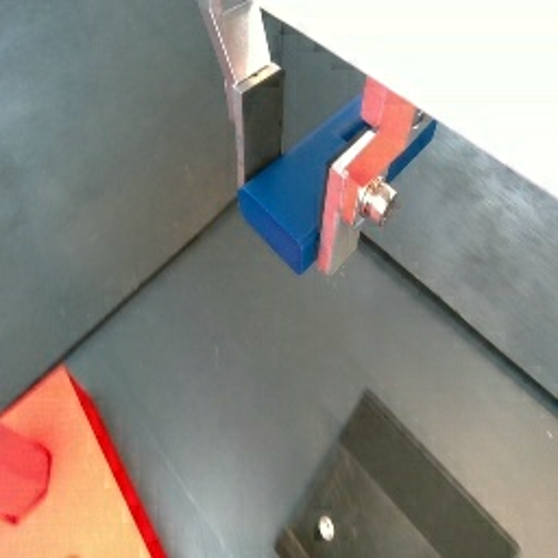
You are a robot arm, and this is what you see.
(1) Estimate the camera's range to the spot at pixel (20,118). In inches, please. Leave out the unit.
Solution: 10.6
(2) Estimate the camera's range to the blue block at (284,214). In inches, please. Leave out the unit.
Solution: 5.4
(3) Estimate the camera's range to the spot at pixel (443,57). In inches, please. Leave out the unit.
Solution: 2.6
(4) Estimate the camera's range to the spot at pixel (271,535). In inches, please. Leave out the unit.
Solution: 9.8
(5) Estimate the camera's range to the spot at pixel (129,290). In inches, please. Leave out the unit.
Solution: 12.7
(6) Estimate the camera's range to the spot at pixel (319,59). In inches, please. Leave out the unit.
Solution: 15.0
